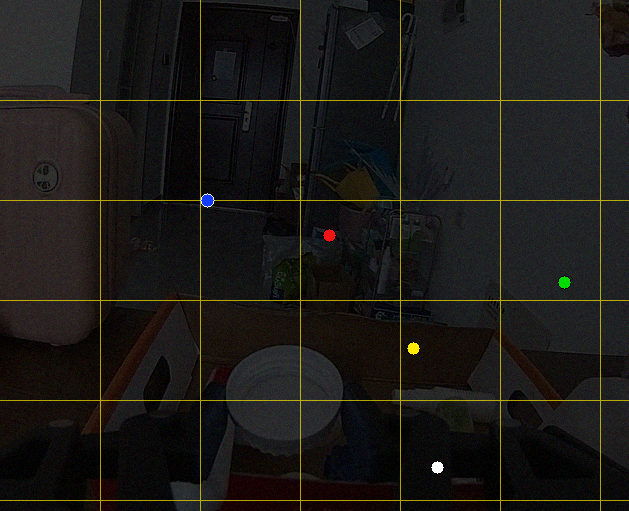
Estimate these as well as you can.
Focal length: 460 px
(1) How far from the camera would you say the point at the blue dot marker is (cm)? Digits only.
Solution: 464.1
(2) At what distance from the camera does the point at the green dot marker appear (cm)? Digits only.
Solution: 107.0
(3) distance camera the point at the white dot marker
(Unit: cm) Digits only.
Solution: 7.8
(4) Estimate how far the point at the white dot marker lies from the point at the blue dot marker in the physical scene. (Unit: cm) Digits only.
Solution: 473.4
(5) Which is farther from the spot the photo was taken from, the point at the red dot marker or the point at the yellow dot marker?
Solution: point at the red dot marker
